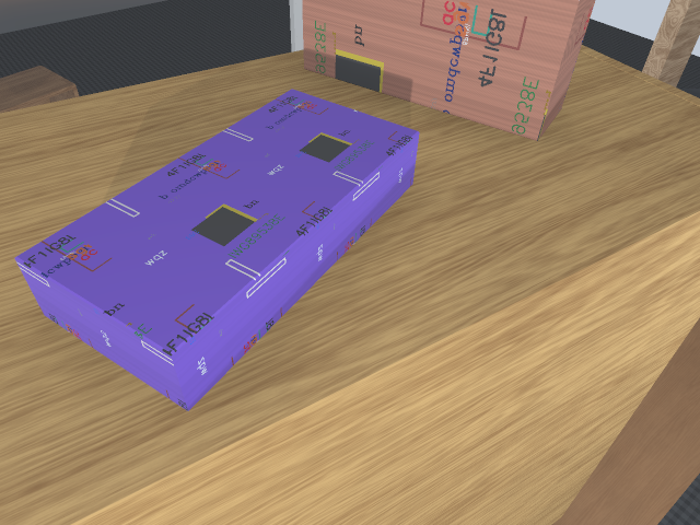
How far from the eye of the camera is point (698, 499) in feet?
5.498

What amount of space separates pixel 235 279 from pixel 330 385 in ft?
0.194

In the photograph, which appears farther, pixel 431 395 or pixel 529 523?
pixel 529 523

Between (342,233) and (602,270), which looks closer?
(342,233)

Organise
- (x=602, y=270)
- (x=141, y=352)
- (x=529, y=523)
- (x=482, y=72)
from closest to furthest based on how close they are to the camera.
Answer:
1. (x=141, y=352)
2. (x=602, y=270)
3. (x=482, y=72)
4. (x=529, y=523)

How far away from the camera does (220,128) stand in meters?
0.382

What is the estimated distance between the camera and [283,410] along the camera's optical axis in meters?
0.223

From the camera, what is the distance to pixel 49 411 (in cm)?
22.0

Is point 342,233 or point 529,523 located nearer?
point 342,233

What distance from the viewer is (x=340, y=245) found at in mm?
284

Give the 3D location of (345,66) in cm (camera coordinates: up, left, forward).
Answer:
(15.2, 0.4, 43.1)

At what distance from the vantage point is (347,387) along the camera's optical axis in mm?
233

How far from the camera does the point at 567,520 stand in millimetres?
783

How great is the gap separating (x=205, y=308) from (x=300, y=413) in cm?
5.8

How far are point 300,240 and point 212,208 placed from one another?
0.046m

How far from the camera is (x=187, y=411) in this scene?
0.222 meters

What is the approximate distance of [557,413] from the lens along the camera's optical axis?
0.436 metres

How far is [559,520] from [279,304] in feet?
2.335

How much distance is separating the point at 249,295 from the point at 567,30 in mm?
250

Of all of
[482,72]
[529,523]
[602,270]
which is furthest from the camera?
[529,523]

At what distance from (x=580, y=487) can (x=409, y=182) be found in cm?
56.8

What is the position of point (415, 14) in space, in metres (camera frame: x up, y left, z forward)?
(0.167, -0.044, 0.376)

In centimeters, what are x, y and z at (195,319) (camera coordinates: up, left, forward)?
(-2.1, 5.8, 20.8)
